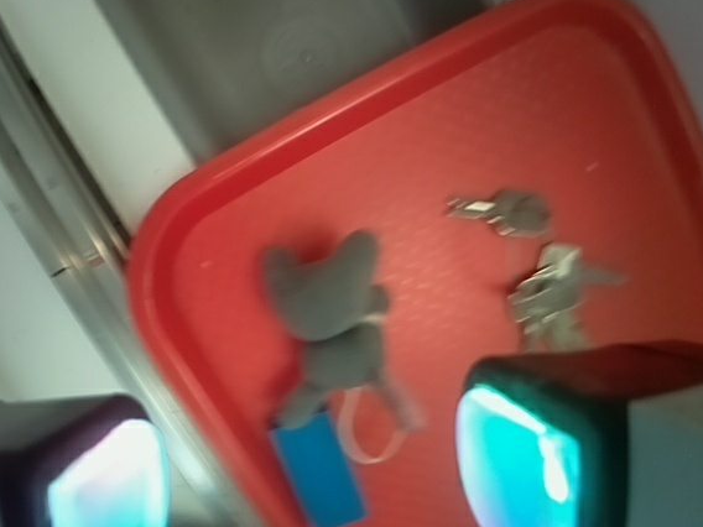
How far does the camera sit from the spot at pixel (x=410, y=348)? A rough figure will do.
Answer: 20 centimetres
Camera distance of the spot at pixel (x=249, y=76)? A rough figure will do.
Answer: 19 centimetres
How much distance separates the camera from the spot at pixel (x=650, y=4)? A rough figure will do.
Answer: 22 centimetres
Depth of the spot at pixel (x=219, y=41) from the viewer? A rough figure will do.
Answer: 19 centimetres
